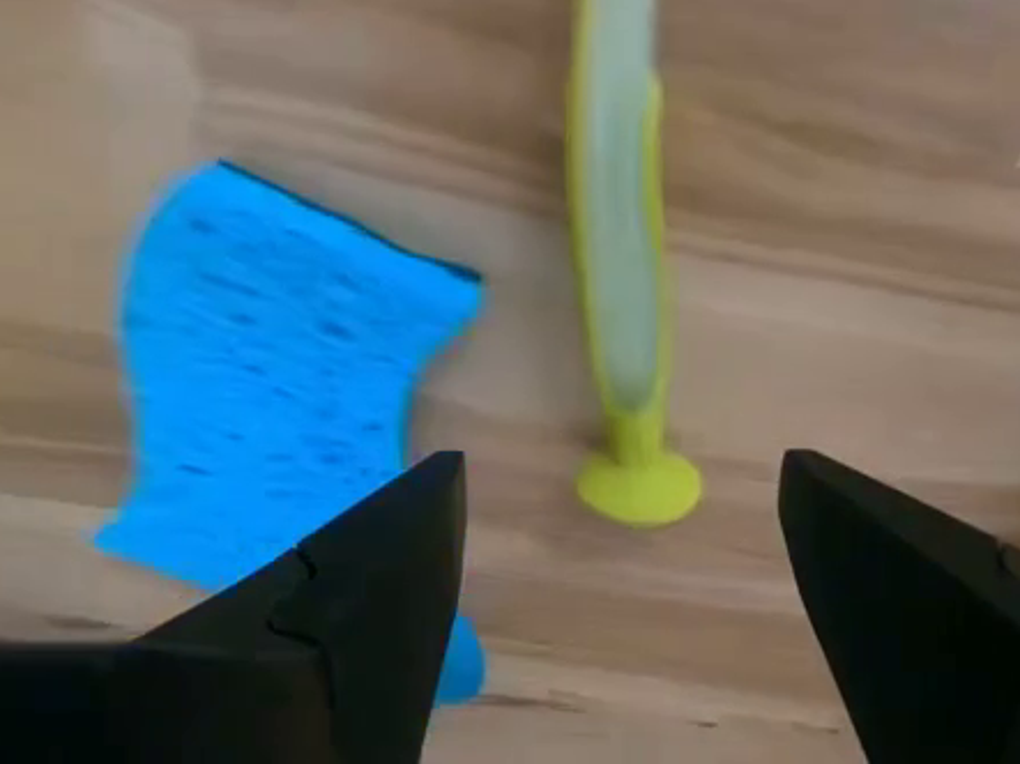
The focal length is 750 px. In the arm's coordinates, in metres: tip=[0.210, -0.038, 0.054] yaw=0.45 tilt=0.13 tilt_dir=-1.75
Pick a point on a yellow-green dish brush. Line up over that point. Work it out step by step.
Yellow-green dish brush: at (620, 281)
Where the gripper would land: (635, 310)
Offset right in the image: about -0.004 m
Offset up in the image: about 0.006 m
Image right, in the arm's axes = (cos(yaw), sin(yaw)) = (cos(0.45), sin(0.45)) = (0.900, 0.435)
Image up, in the arm's axes = (-sin(yaw), cos(yaw)) = (-0.435, 0.900)
Move = offset right * image right + offset up * image up = -0.004 * (0.900, 0.435) + 0.006 * (-0.435, 0.900) = (-0.006, 0.004) m
Target = tip + move = (0.210, -0.038) + (-0.006, 0.004) = (0.204, -0.034) m
Length of the move = sqrt((-0.006)^2 + 0.004^2) = 0.007 m
Lined up to begin with (within 0.02 m)? 0.007 < 0.02, so yes
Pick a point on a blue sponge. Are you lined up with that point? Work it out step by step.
Blue sponge: at (286, 431)
Where the gripper would land: (635, 310)
Offset right in the image: about -0.078 m
Offset up in the image: about -0.028 m
Image right, in the arm's axes = (cos(yaw), sin(yaw)) = (cos(0.45), sin(0.45)) = (0.900, 0.435)
Image up, in the arm's axes = (-sin(yaw), cos(yaw)) = (-0.435, 0.900)
Move = offset right * image right + offset up * image up = -0.078 * (0.900, 0.435) + (-0.028) * (-0.435, 0.900) = (-0.058, -0.059) m
Target = tip + move = (0.210, -0.038) + (-0.058, -0.059) = (0.152, -0.097) m
Length of the move = sqrt((-0.058)^2 + (-0.059)^2) = 0.083 m
Lined up (within 0.02 m)? 0.083 >= 0.02, so no
